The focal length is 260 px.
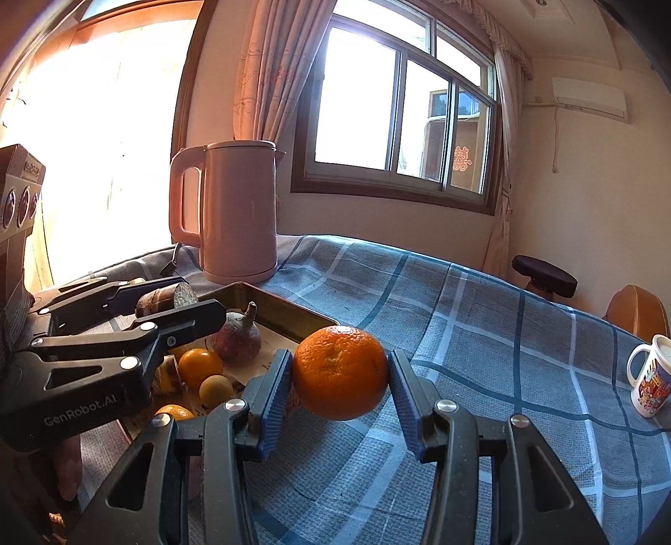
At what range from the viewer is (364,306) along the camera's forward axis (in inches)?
14.15

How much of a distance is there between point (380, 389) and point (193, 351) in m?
0.167

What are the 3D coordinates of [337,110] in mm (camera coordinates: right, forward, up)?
(-7, 1108, 930)

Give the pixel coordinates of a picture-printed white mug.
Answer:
(652, 377)

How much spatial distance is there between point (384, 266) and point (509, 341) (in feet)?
0.744

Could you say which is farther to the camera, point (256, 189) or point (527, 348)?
point (256, 189)

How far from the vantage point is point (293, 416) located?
0.615ft

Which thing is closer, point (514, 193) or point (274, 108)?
point (274, 108)

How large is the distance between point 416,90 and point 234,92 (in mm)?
1153

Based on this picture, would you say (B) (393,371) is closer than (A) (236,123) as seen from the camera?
Yes

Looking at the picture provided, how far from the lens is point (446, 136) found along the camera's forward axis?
4.930 ft

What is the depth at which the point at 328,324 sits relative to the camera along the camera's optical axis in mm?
240

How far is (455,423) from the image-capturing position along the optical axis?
0.066 m

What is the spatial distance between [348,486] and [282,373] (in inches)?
4.12

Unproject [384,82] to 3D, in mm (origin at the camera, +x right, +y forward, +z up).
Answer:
(272, 1142, 1219)

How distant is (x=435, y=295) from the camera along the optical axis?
1.188ft

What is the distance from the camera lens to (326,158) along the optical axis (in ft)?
3.970

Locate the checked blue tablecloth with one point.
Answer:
(482, 335)

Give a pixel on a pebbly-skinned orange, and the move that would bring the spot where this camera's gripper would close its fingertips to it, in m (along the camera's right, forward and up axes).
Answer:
(339,372), offset (-0.001, -0.026, 0.001)

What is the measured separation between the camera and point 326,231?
1286 millimetres
